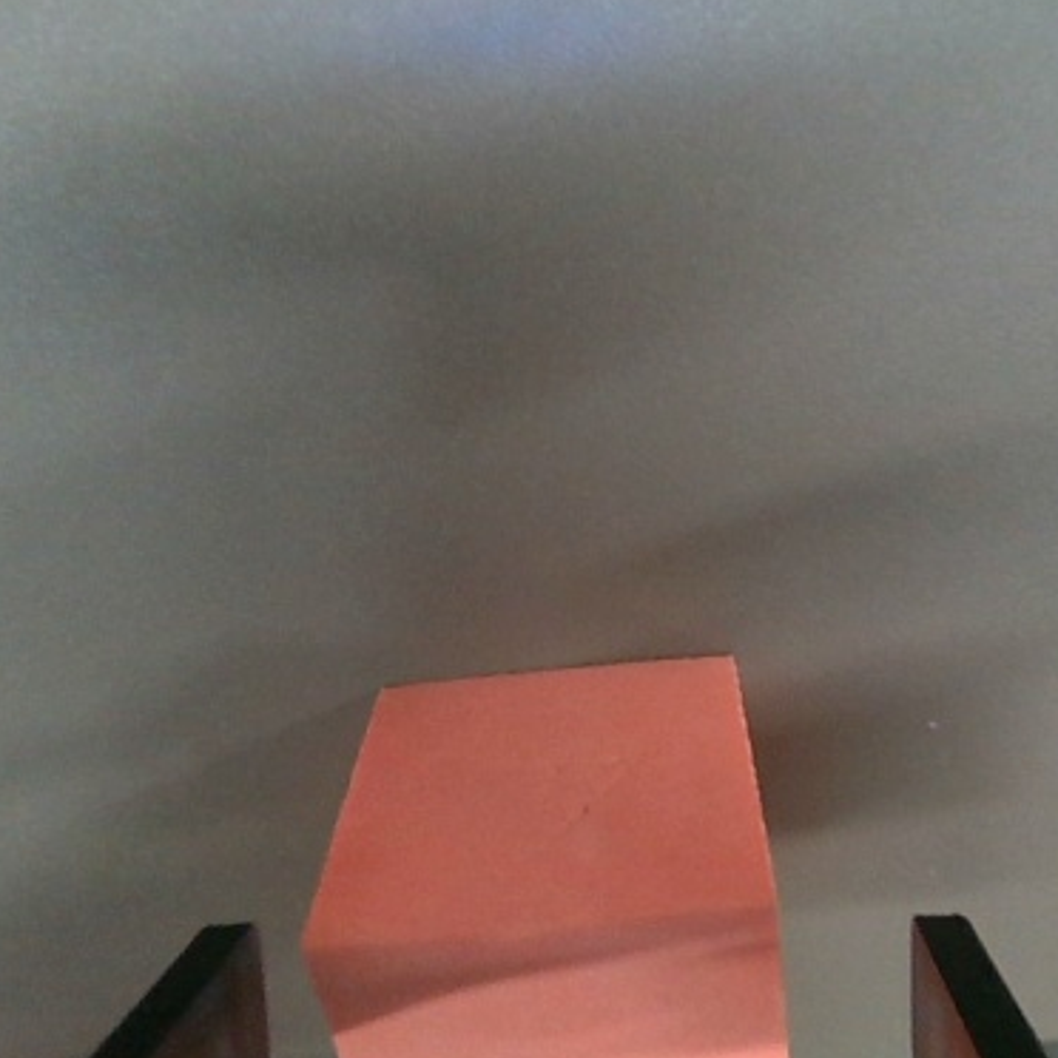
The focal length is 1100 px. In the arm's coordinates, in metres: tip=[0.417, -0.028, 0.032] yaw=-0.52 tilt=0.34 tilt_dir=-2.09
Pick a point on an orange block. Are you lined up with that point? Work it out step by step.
Orange block: pixel (558, 945)
Going straight down, the gripper lands at: (590, 934)
Offset right in the image ≈ -0.003 m
Offset up in the image ≈ 0.016 m
Image right, in the arm's axes = (cos(yaw), sin(yaw)) = (cos(-0.52), sin(-0.52)) = (0.868, -0.497)
Image up, in the arm's axes = (-sin(yaw), cos(yaw)) = (0.497, 0.868)
Move = offset right × image right + offset up × image up = -0.003 × (0.868, -0.497) + 0.016 × (0.497, 0.868) = (0.005, 0.015) m
Goal = tip + move = (0.417, -0.028) + (0.005, 0.015) = (0.422, -0.013) m
Length of the move = √(0.005² + 0.015²) = 0.016 m
Lined up (within 0.02 m)? 0.016 < 0.02, so yes
